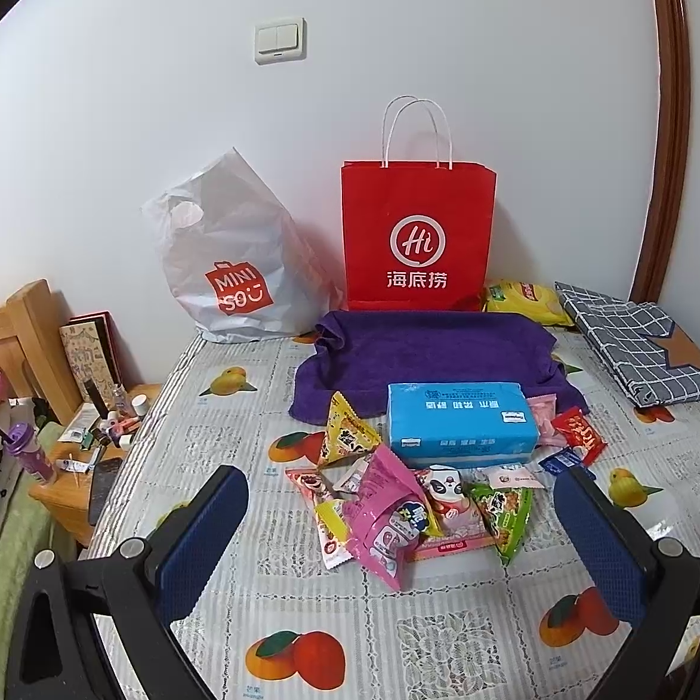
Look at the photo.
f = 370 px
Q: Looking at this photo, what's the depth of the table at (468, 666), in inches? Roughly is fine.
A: The camera is 8 in from the table at (468, 666).
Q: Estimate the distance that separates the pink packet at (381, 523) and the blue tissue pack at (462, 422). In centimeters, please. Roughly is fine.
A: My estimate is 14 cm.
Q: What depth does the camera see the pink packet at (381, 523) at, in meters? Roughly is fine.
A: Somewhere near 0.27 m.
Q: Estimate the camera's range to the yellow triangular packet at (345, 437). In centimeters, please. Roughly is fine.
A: 36 cm or so.
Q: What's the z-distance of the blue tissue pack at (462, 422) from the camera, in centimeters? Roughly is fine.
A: Around 37 cm.
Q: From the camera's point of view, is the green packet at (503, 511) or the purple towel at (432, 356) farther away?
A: It would be the purple towel.
